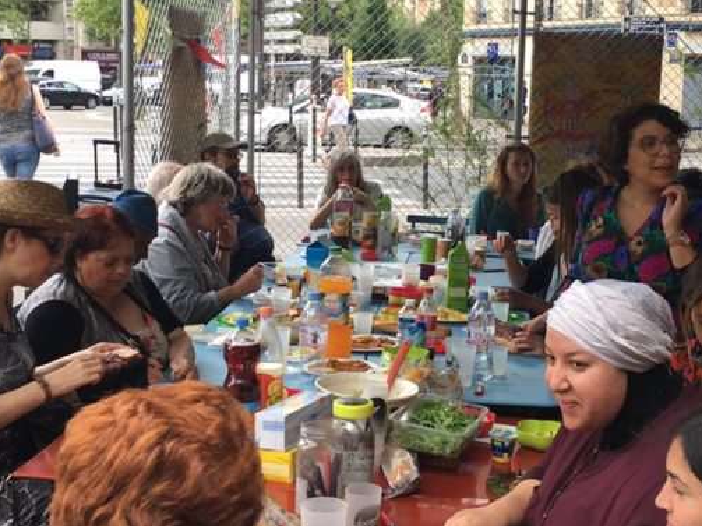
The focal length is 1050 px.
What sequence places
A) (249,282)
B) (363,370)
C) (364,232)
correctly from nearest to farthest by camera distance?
(363,370) → (249,282) → (364,232)

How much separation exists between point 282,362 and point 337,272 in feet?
4.73

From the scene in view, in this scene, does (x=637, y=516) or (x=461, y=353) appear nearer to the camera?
(x=637, y=516)

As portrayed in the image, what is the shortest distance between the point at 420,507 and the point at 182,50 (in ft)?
16.3

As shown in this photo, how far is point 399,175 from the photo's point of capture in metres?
11.7

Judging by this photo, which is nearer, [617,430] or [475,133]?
[617,430]

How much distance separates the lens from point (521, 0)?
775 centimetres

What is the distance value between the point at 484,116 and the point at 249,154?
2.42 meters

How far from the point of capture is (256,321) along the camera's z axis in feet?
15.1

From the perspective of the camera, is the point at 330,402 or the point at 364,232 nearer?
the point at 330,402

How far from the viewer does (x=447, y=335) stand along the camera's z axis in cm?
456

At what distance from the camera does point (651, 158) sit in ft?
13.6

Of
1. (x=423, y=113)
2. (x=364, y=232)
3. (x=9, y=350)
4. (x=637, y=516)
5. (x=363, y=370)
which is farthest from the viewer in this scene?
(x=423, y=113)

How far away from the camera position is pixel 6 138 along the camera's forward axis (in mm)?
10840

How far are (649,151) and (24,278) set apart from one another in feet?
8.06

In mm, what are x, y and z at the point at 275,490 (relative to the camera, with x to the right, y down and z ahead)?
(-197, 599, 2784)

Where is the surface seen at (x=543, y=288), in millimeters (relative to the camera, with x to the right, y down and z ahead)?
(1125, 146, 6073)

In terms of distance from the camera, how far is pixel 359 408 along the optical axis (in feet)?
8.68

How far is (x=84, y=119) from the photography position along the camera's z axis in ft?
113

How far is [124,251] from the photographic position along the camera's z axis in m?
3.55

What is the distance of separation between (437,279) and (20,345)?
9.16ft

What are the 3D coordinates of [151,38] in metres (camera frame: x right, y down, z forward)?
(-1.26, -1.43, 6.68)

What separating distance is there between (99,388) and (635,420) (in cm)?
180
